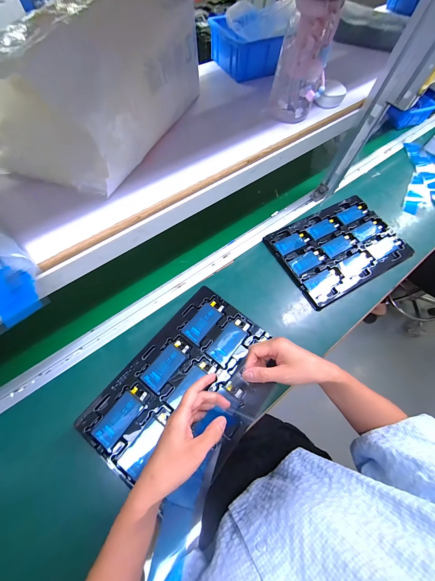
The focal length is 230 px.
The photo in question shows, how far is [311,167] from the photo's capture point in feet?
2.362

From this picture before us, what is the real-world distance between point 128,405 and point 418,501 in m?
0.390

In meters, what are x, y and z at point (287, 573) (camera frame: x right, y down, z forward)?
(0.066, 0.265, 0.220)

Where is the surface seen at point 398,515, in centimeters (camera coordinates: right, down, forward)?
(17.8, 22.1, 23.1)

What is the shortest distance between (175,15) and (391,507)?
26.60 inches

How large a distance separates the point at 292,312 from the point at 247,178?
0.301m

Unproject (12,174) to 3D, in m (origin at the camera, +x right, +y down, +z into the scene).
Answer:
(-0.307, -0.174, 0.351)

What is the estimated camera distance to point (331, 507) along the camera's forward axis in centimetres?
25.6

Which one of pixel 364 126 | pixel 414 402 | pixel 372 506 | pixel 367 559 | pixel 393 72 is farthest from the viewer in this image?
pixel 414 402

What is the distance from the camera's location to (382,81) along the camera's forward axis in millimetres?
444

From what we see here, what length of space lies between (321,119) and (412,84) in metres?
0.154

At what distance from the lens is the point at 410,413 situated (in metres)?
1.495

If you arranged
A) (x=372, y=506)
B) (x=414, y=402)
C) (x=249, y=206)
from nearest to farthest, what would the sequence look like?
1. (x=372, y=506)
2. (x=249, y=206)
3. (x=414, y=402)

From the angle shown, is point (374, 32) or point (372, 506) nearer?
point (372, 506)

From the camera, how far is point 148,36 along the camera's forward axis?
30.4 cm

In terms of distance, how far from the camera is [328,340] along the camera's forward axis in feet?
1.638

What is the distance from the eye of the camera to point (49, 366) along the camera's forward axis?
1.503 feet

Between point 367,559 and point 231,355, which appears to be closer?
point 367,559

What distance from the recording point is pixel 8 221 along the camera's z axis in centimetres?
31.3

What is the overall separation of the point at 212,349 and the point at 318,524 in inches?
10.65

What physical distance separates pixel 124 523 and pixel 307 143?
2.133ft

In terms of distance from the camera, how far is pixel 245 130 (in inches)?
17.17

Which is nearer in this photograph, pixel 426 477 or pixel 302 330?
pixel 426 477
